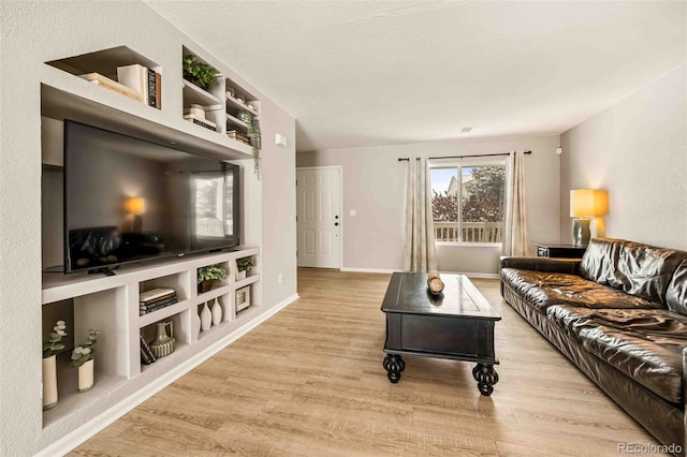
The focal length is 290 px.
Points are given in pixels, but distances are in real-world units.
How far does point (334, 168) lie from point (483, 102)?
9.95 ft

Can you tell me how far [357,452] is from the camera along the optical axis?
1.37 meters

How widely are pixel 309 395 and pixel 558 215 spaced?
16.3 feet

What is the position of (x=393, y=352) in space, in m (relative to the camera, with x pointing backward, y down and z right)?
(-1.92, 0.81, 0.33)

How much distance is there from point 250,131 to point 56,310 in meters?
1.99

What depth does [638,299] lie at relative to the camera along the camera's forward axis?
2283 millimetres

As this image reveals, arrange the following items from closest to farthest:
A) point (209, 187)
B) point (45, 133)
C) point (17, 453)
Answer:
point (17, 453) → point (45, 133) → point (209, 187)

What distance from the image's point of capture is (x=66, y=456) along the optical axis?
1.34m

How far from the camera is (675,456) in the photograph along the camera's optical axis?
130 centimetres

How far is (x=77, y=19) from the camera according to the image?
144 centimetres

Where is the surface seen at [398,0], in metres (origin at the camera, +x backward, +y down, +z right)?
(-1.75, -1.36, 0.33)

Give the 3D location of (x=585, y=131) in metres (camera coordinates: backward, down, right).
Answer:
(-4.02, -1.33, 3.31)

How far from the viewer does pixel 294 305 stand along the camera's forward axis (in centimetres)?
357

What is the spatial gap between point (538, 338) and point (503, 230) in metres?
2.77

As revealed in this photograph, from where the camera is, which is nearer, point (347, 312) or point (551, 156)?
point (347, 312)

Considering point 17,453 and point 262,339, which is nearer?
point 17,453

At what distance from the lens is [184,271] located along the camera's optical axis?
7.02 ft

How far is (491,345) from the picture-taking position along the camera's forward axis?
5.88 feet

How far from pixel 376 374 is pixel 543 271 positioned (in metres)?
2.45

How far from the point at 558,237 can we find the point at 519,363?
3541 mm

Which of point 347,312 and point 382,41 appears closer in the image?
point 382,41

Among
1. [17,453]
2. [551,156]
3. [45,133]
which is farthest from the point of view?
[551,156]

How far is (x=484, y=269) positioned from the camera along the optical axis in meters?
5.12
